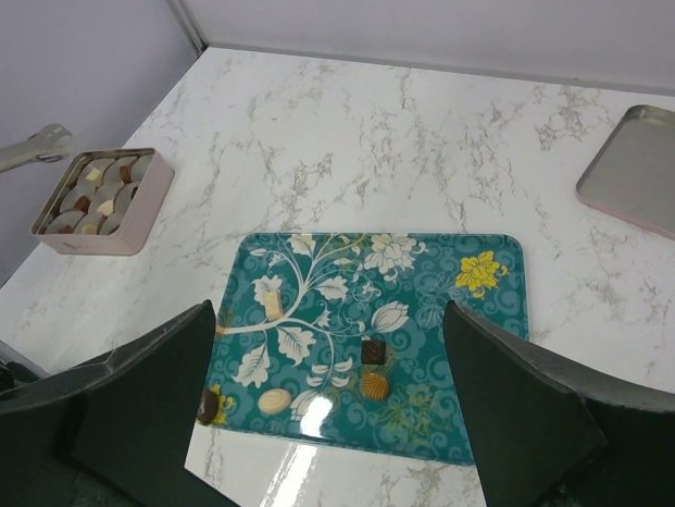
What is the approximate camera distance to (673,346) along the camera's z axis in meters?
0.431

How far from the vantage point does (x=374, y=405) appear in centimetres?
46.5

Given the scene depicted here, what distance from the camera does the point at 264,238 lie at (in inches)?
24.23

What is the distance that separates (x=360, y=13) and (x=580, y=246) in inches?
21.08

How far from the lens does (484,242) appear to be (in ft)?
1.751

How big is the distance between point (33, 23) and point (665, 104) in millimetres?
981

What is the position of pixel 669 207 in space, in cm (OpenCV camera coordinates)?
(39.5, -5.5, 50.6)

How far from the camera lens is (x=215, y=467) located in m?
0.474

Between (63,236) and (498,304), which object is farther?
(63,236)

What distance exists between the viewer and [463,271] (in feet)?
1.710

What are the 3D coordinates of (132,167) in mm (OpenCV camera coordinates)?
(-361, -152, 737)

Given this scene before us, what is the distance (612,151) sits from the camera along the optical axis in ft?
1.847

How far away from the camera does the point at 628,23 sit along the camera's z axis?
570 mm

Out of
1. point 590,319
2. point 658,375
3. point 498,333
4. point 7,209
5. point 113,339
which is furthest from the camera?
point 7,209

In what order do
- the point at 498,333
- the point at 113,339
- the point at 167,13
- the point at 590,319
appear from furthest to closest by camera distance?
the point at 167,13, the point at 113,339, the point at 590,319, the point at 498,333

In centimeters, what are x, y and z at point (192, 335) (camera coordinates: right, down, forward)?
(-4.3, 2.4, 12.6)

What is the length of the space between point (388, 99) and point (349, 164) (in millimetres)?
150

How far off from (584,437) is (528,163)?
58.6cm

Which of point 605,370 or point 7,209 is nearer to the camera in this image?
point 605,370

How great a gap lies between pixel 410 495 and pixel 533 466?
390 millimetres

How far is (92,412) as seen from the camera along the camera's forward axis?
0.241 feet

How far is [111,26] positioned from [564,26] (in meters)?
0.798

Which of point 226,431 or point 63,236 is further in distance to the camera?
point 63,236
